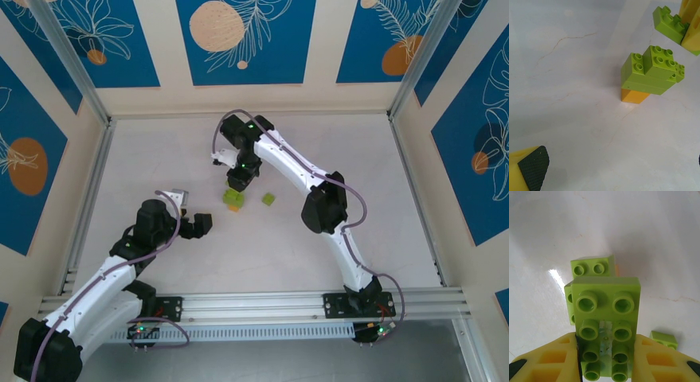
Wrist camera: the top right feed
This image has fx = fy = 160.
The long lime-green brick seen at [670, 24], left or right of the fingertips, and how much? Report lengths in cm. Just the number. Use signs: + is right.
4.7

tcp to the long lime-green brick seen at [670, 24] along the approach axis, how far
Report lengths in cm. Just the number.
10.1

